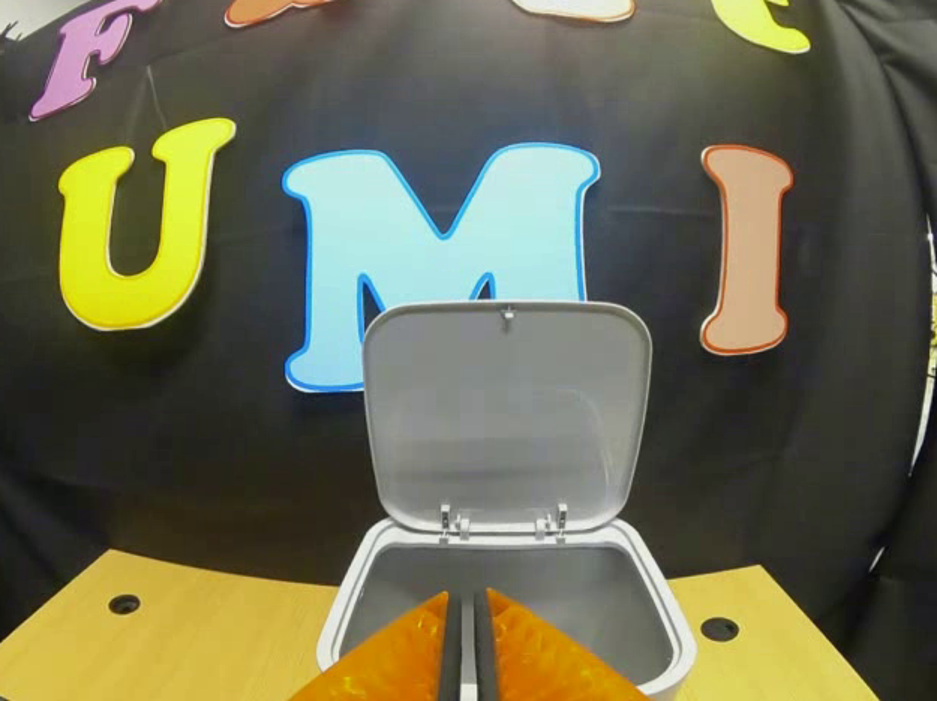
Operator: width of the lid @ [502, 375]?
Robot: Approximately 7.5 inches.
